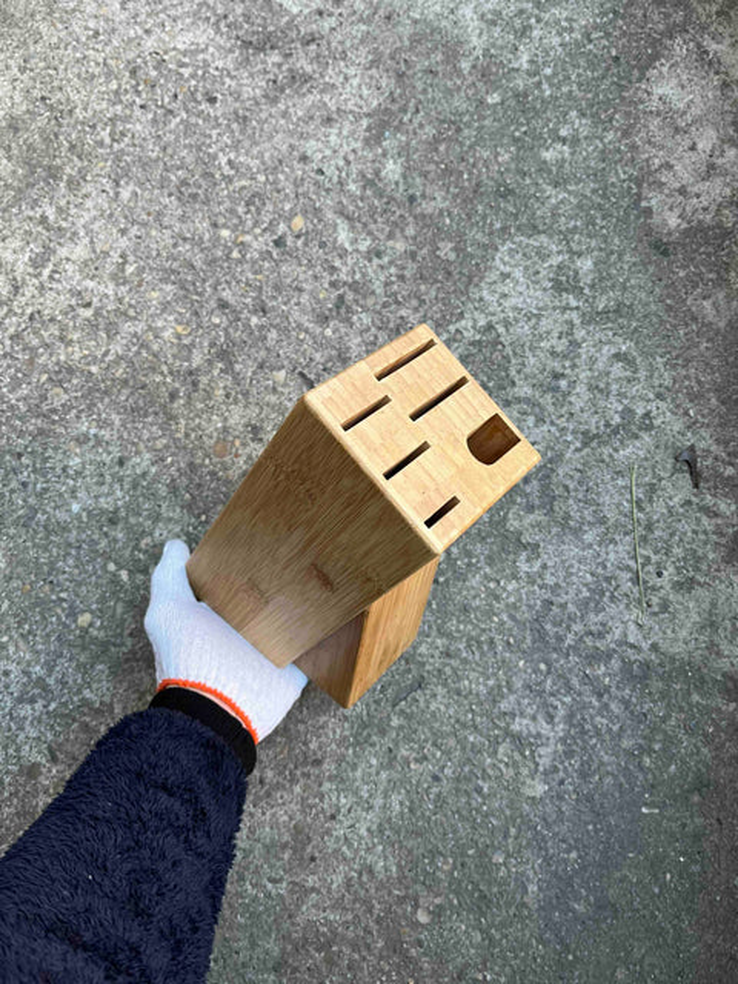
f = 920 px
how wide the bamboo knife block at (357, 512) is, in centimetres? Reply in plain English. Probably around 10.7 centimeters.
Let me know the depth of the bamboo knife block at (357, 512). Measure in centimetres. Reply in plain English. I'd estimate 45.5 centimeters.
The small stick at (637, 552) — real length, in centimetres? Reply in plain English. around 12.8 centimeters
